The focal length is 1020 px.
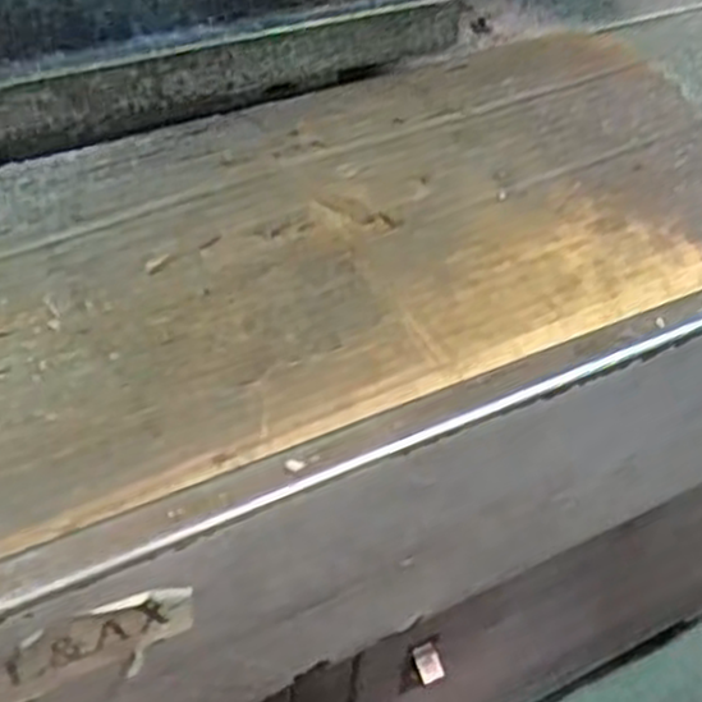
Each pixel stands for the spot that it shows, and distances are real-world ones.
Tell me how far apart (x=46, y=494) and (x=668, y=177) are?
11.85 inches

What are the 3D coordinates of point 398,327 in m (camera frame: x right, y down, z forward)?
(0.019, -0.009, 0.391)

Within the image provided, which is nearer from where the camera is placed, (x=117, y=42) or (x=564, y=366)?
(x=564, y=366)

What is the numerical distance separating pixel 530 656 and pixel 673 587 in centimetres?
19.0

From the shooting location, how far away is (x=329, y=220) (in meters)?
0.43

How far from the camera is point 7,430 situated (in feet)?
1.16

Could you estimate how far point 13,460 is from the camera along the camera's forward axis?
0.35m

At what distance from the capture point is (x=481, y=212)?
0.44m

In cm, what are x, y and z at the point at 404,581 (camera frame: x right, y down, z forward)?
(2.2, 9.4, 41.2)

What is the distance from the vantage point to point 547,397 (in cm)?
36.1

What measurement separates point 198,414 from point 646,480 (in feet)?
0.71

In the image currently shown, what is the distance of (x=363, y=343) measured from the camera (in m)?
0.39

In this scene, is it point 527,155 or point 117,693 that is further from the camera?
point 527,155

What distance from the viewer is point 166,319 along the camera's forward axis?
15.53 inches

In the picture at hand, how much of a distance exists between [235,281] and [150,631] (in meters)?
0.14

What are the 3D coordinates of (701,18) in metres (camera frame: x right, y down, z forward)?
(0.210, -0.199, 0.603)

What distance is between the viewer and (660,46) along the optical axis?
58.3cm

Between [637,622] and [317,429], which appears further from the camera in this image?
[637,622]

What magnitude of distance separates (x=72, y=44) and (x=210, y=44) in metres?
0.06

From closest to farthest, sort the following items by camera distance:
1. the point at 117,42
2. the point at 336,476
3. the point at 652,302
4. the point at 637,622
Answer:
the point at 336,476
the point at 652,302
the point at 117,42
the point at 637,622

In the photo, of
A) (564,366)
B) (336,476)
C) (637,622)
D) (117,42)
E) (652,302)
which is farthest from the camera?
(637,622)

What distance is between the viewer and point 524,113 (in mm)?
481

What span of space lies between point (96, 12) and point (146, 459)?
226 millimetres
